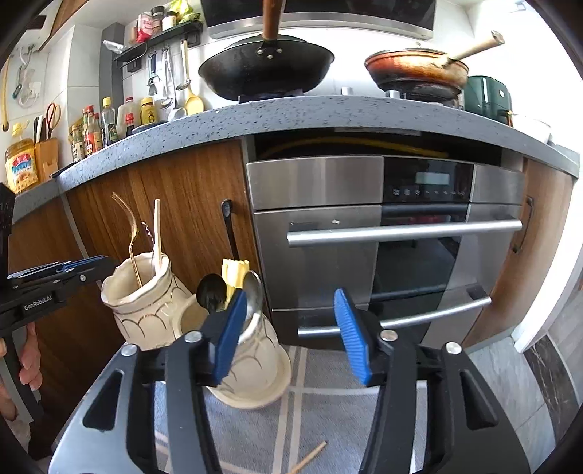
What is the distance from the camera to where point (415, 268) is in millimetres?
384

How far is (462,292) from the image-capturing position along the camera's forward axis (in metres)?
0.415

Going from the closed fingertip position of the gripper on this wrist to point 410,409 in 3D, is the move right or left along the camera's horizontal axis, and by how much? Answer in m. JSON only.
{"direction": "right", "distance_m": 0.031}

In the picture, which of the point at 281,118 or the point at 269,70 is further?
the point at 269,70

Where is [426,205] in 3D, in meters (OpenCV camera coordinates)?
(0.232, -0.056, 0.324)

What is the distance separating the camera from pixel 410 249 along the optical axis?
365 mm

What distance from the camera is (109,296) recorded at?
156mm

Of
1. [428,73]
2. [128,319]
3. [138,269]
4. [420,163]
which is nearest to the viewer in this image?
[128,319]

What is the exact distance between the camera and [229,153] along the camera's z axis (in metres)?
0.299

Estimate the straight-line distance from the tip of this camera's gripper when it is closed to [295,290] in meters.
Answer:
0.292

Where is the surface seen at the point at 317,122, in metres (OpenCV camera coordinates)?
(0.036, -0.144, 0.250)

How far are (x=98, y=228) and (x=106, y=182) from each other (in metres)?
0.121

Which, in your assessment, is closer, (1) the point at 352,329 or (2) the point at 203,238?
(1) the point at 352,329

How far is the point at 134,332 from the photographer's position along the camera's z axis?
0.510ft

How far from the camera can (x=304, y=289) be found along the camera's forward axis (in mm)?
413

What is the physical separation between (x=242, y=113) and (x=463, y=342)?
87.5cm

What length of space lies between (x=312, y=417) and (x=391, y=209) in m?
0.311

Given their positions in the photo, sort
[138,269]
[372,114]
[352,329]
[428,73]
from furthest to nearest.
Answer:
[428,73], [372,114], [138,269], [352,329]

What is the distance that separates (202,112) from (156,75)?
29.23 inches

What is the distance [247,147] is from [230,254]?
18.3cm

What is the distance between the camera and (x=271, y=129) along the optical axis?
0.257m

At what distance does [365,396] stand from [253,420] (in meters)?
0.125

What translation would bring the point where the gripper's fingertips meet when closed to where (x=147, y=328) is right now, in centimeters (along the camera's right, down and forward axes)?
(-12.7, 4.3, 3.0)

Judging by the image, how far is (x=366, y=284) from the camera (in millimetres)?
405

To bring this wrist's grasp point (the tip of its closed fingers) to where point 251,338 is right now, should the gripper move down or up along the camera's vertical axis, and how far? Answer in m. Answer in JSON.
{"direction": "down", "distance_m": 0.040}

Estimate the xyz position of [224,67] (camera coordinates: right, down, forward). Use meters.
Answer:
(-0.139, -0.370, 0.366)
